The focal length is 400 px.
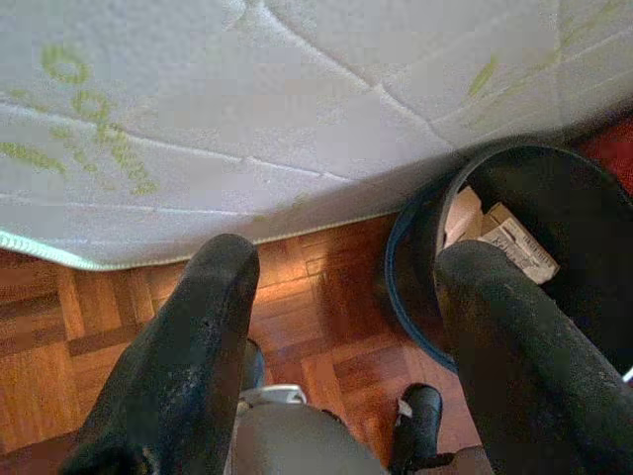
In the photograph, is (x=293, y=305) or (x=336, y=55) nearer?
(x=336, y=55)

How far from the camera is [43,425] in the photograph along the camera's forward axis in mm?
547

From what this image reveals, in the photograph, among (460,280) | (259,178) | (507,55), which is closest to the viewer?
(460,280)

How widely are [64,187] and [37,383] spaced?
1.429 ft

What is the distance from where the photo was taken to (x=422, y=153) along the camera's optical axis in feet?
1.331

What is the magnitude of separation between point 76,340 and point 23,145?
1.491ft

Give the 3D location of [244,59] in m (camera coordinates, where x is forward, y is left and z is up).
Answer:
(0.182, 0.034, 0.080)

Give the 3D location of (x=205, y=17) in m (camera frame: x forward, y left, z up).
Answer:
(0.151, 0.043, 0.082)

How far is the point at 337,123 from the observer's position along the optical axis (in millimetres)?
279

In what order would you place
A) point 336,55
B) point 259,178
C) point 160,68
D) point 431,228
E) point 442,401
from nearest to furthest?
point 160,68, point 336,55, point 259,178, point 431,228, point 442,401

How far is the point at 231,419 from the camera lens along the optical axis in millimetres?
76

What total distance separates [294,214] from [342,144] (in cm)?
21.4

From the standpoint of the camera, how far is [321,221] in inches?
24.15

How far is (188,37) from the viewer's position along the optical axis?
0.521 ft

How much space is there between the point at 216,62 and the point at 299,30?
0.130ft

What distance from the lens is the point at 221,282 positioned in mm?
76

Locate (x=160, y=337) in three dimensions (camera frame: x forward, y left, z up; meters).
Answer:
(0.063, 0.025, -0.016)

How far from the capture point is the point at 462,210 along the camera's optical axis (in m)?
0.512

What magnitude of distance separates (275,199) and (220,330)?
36.2 centimetres

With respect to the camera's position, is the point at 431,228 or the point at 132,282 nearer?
the point at 431,228

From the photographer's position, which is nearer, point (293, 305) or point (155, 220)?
point (155, 220)

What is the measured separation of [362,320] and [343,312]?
0.033 metres

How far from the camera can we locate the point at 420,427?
1.973ft
